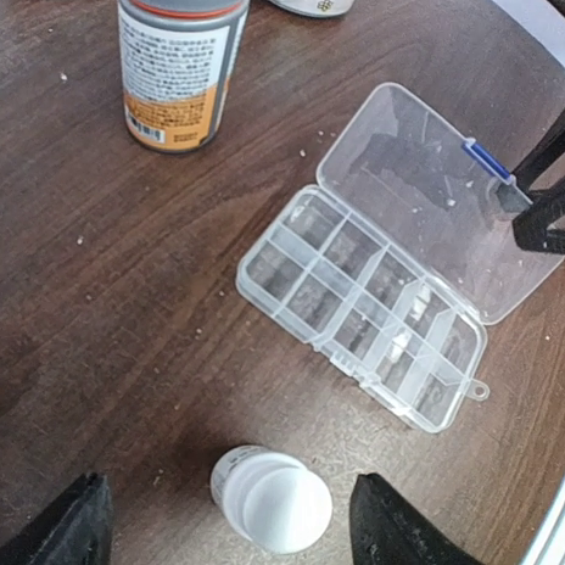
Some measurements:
In the wrist camera image, what side-to-side and up-down translation aligns the tool tip with the white bottle seen at (272, 502)? (in centimeters) No need to be exact.
Right 1 centimetre / down 2 centimetres.
What is the depth gap between the gripper fingertips and the white bottle seen at (272, 502), along the approach direction only? (in centimeters) No need to be exact.
Roughly 1 centimetre.
distance left right from fingers to the organizer seen at (363, 309)? (in centimeters) No need to be exact.
Right 6 centimetres.
What's the approach-axis offset to the organizer seen at (363, 309) from the fingertips? (in centimeters) No need to be exact.
Roughly 10 centimetres.
